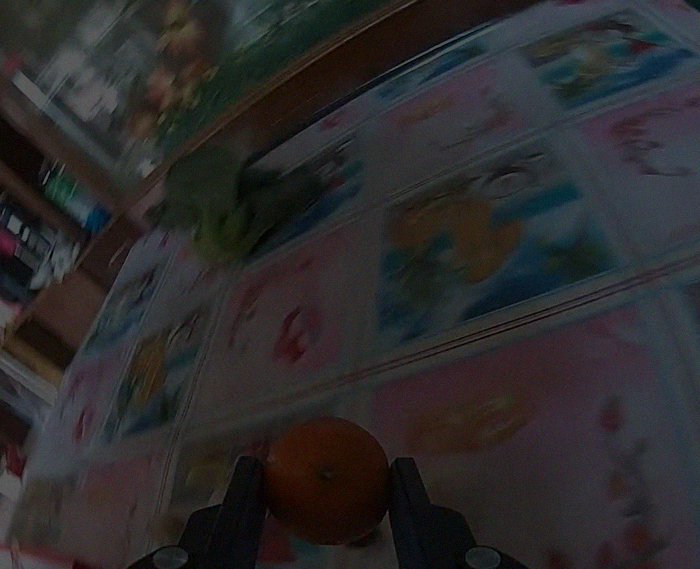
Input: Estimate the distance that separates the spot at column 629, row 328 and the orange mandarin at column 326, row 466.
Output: 130 mm
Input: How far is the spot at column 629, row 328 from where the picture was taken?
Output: 158 mm
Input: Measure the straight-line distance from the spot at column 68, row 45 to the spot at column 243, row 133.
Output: 641 mm
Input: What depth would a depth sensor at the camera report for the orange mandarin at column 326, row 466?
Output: 103 mm
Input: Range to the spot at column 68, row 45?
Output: 1084 mm
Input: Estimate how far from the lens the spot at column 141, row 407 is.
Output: 348 mm
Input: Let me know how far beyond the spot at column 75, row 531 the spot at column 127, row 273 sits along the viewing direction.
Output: 327 mm
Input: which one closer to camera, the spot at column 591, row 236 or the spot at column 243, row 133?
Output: the spot at column 591, row 236
